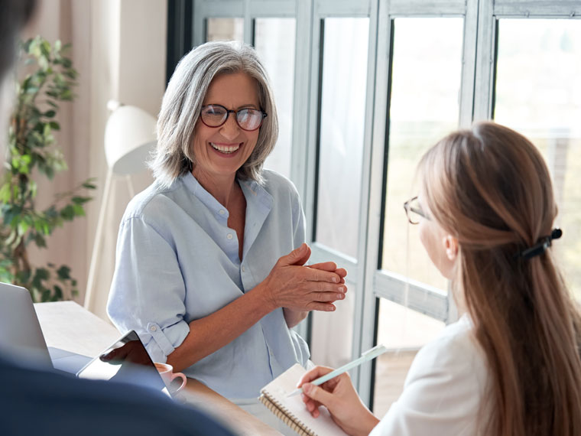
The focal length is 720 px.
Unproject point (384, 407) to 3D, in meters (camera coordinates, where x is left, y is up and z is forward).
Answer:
(-0.36, -0.73, 2.77)

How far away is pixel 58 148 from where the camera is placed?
4.09 metres

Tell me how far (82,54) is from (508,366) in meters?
3.59

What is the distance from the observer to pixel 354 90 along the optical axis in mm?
2786

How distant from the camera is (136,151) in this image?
322 cm

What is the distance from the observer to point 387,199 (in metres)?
2.64

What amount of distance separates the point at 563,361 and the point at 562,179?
1.04 meters

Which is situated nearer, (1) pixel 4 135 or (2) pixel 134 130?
(1) pixel 4 135

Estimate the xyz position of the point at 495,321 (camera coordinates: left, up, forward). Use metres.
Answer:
(-0.30, -0.15, 1.04)

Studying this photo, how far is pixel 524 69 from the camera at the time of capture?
6.84ft

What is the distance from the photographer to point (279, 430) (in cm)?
169

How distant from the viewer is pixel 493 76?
2152 mm

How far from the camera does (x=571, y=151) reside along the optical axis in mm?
1929

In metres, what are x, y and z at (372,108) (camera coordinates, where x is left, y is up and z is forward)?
(-0.30, 0.40, 2.63)

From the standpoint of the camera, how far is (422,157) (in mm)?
1159

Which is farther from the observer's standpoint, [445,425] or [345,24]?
[345,24]

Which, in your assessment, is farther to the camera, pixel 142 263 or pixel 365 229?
pixel 365 229

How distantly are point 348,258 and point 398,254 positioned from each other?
0.27 metres

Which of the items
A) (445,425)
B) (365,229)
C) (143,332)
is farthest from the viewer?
(365,229)

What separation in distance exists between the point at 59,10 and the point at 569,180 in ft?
10.1

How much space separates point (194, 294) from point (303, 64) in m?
1.52

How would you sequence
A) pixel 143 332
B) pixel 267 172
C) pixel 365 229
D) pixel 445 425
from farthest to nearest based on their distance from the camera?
pixel 365 229 > pixel 267 172 > pixel 143 332 > pixel 445 425

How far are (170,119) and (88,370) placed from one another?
0.83 meters
